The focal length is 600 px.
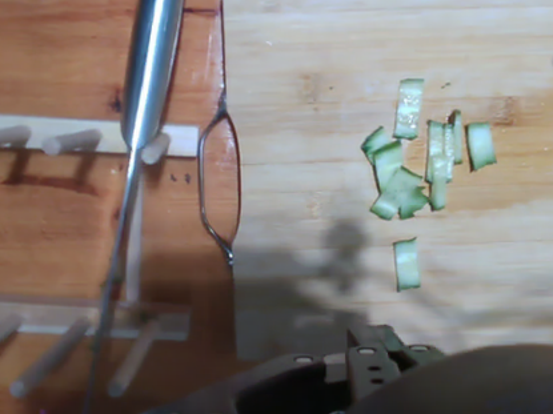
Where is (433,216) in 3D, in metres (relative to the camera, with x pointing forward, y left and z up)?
(0.394, -0.102, -0.006)

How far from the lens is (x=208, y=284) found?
0.41 metres

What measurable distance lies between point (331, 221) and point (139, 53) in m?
0.16

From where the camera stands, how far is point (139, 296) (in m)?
0.40

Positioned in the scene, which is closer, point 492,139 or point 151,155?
point 151,155

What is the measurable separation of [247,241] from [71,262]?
119mm

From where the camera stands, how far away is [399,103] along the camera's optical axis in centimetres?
38.6

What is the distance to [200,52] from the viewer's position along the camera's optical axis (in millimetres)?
394

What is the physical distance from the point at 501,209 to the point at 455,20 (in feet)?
0.41

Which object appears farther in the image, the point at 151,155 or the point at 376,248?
the point at 376,248

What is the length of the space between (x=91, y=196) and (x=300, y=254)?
144 millimetres

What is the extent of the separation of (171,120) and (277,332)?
0.514 ft

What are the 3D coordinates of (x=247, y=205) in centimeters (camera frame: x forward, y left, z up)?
(38.8, 1.9, 0.1)

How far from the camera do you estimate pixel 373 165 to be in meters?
0.39

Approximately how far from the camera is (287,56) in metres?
0.38

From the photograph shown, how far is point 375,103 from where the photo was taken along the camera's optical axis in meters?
0.39

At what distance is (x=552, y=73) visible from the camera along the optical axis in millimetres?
392

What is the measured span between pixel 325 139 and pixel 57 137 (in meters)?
0.16

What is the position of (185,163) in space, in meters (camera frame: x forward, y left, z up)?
(0.398, 0.060, 0.029)

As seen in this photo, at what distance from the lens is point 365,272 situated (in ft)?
1.30

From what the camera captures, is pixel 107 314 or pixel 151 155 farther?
pixel 107 314
